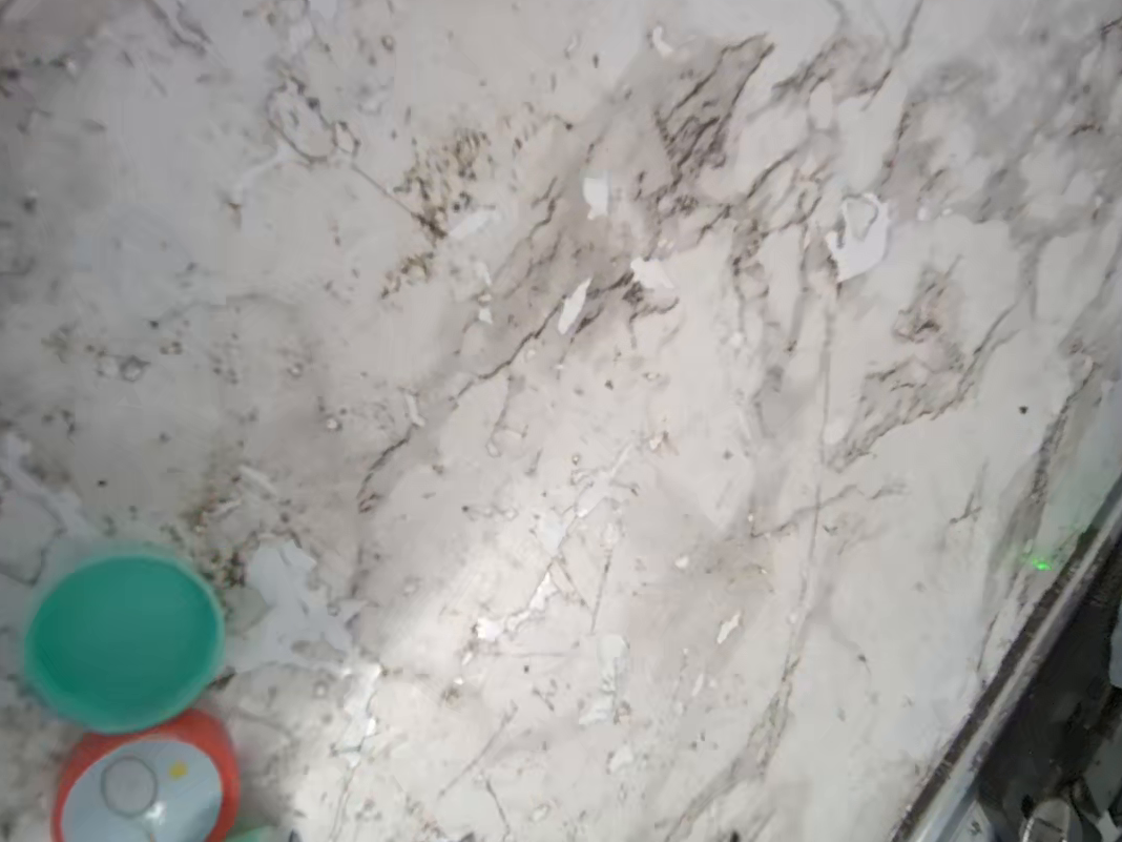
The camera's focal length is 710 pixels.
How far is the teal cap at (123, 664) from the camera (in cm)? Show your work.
Real span ≈ 2.6 cm
Edge pixels: (123, 552), (123, 733)
Span in pixels = 733 - 552 = 181 px
Depth = focal length * real span / span in pixels = 710 * 2.6 / 181 = 10.2 cm
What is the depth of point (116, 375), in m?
0.11
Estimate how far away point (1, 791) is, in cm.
10.9
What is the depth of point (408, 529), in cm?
13.7
